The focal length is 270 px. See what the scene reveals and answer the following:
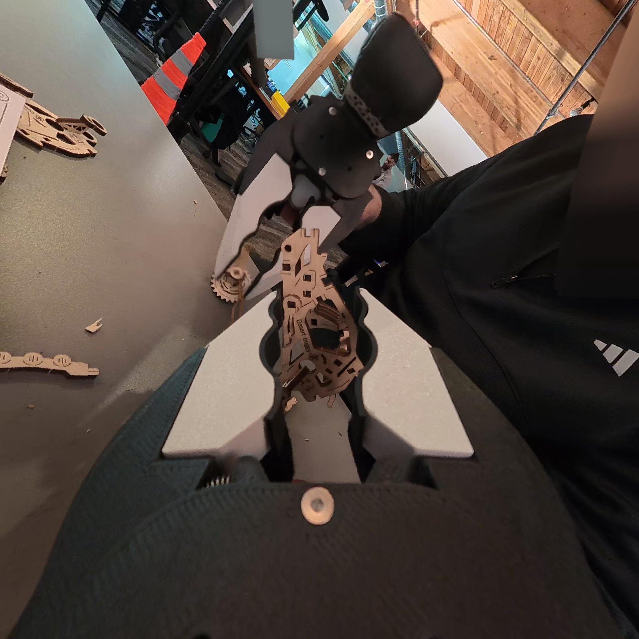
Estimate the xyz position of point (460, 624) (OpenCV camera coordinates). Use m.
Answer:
(0.020, 0.042, 0.037)

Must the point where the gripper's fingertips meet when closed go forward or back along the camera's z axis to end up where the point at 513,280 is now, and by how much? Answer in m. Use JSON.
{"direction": "forward", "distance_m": 0.129}

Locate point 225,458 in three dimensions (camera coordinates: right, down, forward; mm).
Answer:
(-22, 33, 63)

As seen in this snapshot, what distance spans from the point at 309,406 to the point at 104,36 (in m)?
0.545

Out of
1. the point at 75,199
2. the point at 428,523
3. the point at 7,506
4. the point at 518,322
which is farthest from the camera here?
the point at 518,322

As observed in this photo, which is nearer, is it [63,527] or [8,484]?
[63,527]

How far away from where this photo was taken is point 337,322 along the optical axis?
132 mm

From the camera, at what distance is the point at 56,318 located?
4.80 inches

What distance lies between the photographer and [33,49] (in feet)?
0.731

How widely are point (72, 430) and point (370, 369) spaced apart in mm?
117

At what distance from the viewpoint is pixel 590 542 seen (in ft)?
0.694

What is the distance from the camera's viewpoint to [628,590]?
0.198 metres

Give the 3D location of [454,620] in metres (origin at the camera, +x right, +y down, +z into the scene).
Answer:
(0.019, 0.042, 0.037)

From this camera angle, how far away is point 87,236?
0.523ft

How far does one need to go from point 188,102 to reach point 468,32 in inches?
211.59

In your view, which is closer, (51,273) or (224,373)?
(224,373)

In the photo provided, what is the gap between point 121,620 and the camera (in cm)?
3.8

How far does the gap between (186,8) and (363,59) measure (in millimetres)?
2862

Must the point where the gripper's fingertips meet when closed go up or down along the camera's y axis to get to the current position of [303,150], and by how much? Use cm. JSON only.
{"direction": "up", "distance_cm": 10.8}

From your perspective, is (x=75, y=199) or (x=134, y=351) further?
(x=75, y=199)

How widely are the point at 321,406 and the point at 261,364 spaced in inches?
7.16

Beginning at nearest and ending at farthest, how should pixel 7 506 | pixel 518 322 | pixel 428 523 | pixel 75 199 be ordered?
pixel 428 523 < pixel 7 506 < pixel 75 199 < pixel 518 322

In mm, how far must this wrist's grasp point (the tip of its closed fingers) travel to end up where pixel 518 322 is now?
235

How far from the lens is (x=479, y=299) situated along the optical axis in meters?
0.295

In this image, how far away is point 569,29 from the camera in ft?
8.426

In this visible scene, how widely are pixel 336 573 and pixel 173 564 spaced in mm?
26

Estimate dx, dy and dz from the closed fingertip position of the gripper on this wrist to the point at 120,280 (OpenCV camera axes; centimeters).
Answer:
(-11.9, -0.8, 0.8)
